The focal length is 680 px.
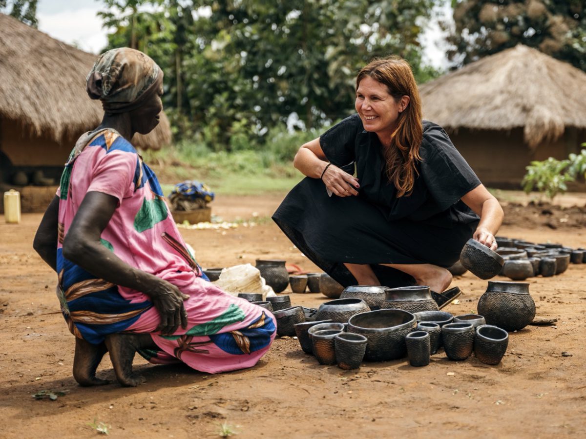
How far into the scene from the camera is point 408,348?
8.85ft

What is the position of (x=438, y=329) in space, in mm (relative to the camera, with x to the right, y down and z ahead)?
(605, 456, 2824)

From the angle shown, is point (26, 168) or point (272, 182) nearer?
point (26, 168)

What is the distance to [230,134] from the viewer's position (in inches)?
794

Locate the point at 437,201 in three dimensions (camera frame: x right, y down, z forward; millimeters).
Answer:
(743, -94, 3480)

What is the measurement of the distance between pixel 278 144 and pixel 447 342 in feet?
53.2

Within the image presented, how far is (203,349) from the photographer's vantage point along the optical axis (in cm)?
266

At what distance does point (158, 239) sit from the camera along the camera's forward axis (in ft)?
8.33

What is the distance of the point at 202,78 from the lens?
1948 centimetres

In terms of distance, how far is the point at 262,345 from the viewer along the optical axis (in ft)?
9.15

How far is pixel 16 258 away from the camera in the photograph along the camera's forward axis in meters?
6.23

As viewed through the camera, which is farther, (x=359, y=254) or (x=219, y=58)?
(x=219, y=58)

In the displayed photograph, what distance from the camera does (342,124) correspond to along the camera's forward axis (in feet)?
12.6

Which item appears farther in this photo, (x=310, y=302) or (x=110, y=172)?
(x=310, y=302)

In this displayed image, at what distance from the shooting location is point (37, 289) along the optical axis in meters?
4.84

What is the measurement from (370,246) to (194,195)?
5.61 meters

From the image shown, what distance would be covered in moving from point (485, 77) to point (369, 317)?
13419 mm

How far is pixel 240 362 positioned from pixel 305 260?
353cm

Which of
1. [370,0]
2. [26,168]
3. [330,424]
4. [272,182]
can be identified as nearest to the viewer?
[330,424]

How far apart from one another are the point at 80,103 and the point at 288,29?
1009cm

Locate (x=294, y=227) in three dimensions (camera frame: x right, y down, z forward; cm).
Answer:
(1, 4, 402)

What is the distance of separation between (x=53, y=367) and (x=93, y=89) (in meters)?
1.24

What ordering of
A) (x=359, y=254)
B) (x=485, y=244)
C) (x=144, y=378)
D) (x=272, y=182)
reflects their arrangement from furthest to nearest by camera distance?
(x=272, y=182) > (x=359, y=254) > (x=485, y=244) > (x=144, y=378)
